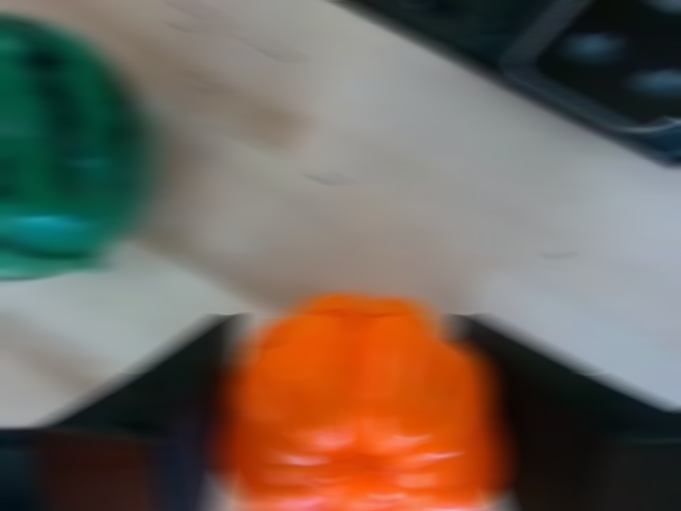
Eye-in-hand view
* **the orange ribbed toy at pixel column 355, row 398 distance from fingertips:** 3.3 centimeters.
